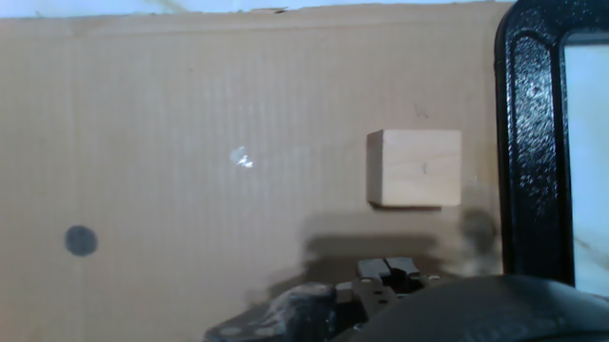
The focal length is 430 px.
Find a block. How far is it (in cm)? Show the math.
Position in the image: (413, 156)
Endpoints: (413, 130), (413, 206)
Size in pixels = 206 - 130 = 76 px
Real size ≈ 4.8 cm
Depth = focal length * real size / size in pixels = 430 * 4.8 / 76 = 27.2 cm
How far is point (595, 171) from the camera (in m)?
0.334
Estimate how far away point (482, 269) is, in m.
0.326
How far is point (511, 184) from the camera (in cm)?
31.7
